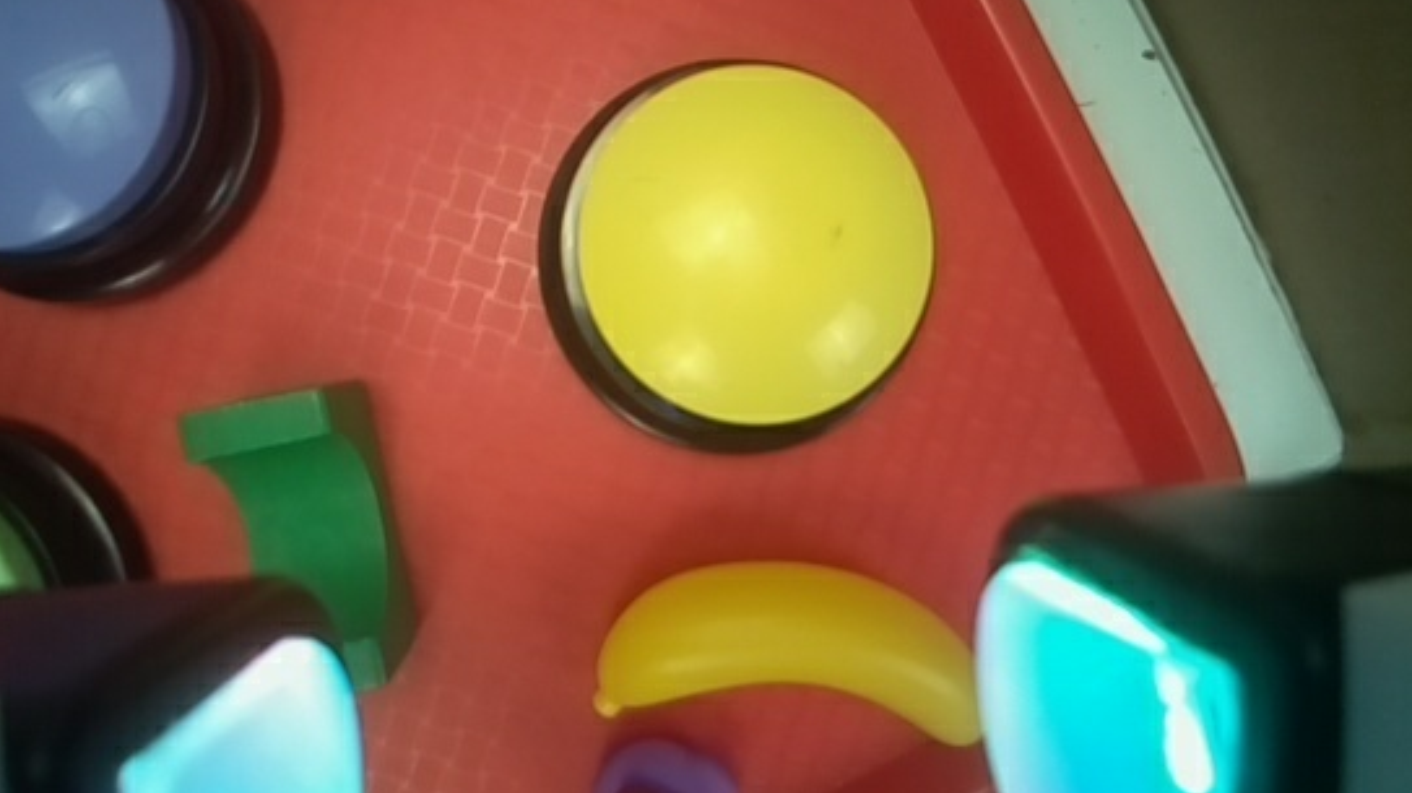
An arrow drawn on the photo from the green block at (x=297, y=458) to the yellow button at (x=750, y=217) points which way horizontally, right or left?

right

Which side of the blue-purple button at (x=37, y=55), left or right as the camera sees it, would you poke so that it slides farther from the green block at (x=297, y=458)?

right

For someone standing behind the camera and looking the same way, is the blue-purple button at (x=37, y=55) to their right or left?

left

